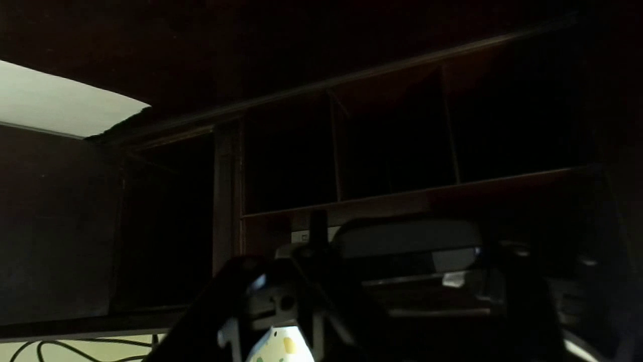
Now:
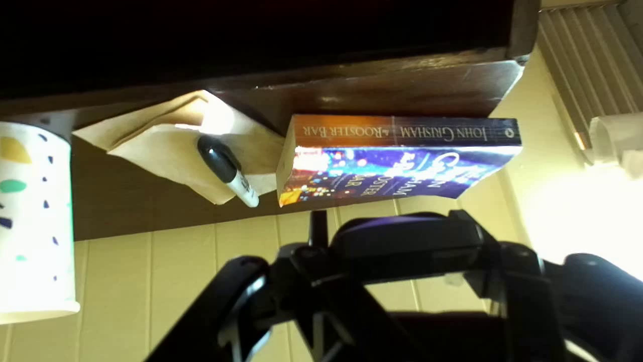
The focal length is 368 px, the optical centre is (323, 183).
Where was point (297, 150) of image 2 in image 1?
hidden
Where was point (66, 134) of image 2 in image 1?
hidden
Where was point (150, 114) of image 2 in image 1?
hidden
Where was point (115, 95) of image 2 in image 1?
hidden
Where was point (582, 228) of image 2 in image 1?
out of view
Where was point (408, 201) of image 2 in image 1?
hidden
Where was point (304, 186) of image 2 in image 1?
hidden
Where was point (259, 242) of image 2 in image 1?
hidden
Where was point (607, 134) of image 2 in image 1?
out of view
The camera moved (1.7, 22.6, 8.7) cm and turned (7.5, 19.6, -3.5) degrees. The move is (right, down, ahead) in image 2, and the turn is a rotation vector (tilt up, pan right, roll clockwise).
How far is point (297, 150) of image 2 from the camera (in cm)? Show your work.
In image 1: hidden, so can't triangulate
Depth ≈ 25.9 cm
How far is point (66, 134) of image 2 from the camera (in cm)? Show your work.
In image 1: hidden, so can't triangulate
Depth ≈ 25.1 cm
